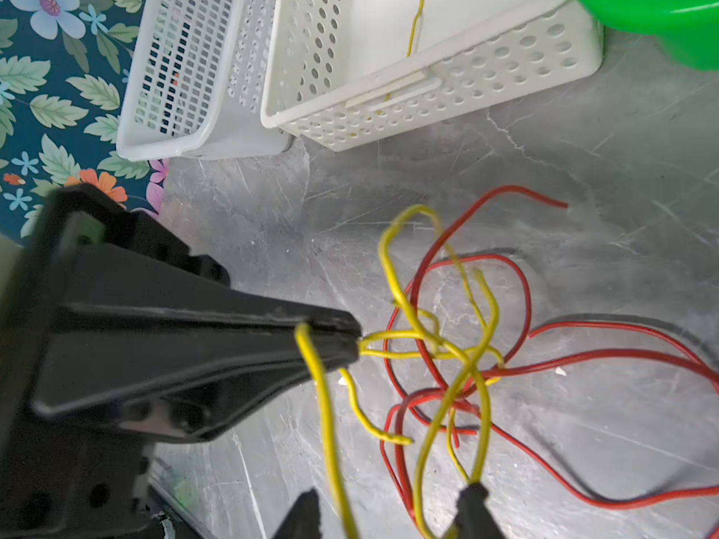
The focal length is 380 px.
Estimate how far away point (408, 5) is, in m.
0.350
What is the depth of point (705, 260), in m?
0.194
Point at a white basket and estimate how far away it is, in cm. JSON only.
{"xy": [508, 37], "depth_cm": 20.3}
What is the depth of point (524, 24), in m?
0.193
